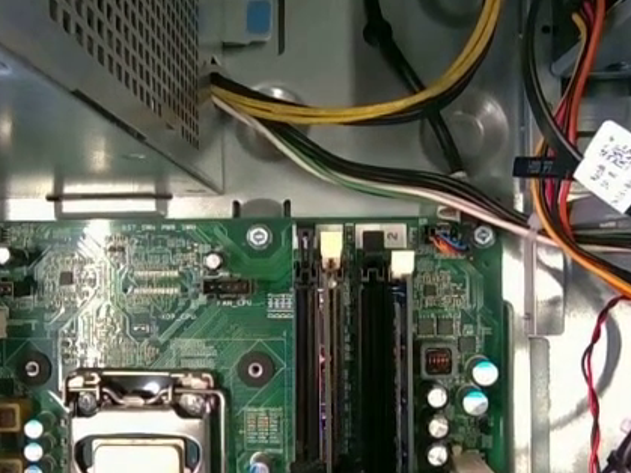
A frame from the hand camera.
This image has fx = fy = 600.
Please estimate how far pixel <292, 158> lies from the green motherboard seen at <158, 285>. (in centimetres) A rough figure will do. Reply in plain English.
A string stretched from pixel <292, 158> to the green motherboard seen at <158, 285> would measure 6 centimetres.
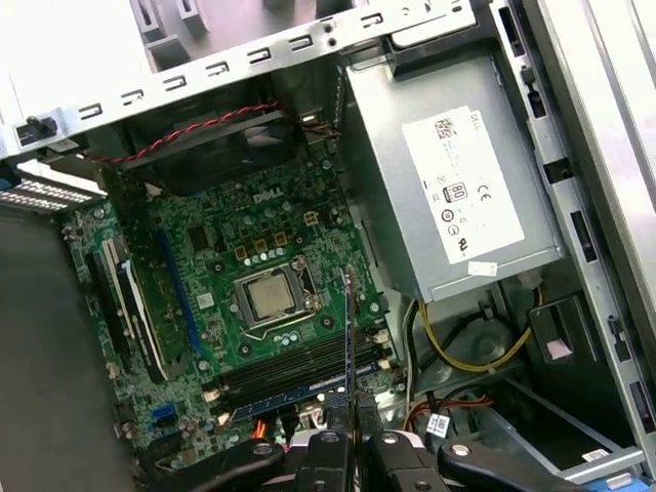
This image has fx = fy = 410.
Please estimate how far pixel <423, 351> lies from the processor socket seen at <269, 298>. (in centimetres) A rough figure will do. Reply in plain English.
A string stretched from pixel <423, 351> to the processor socket seen at <269, 298> would measure 14 centimetres.
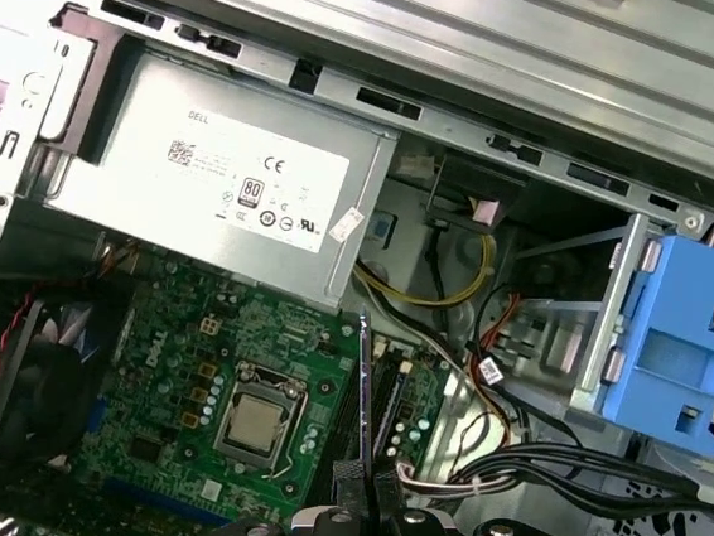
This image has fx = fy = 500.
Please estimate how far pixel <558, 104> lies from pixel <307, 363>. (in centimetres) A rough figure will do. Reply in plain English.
A string stretched from pixel <558, 104> to pixel <307, 363> would measure 23 centimetres.
